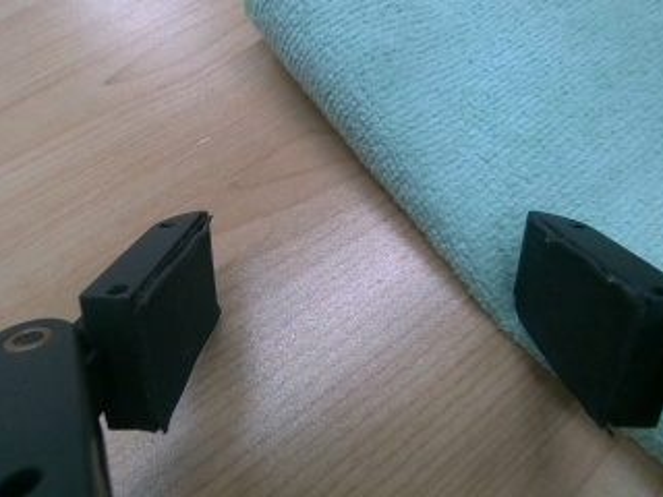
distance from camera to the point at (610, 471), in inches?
3.6

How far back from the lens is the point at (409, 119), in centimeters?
10.6

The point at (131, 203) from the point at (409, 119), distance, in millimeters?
75

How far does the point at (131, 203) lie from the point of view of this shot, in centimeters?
12.0

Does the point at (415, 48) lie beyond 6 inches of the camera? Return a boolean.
false

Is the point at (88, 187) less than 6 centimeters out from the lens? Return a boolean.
false

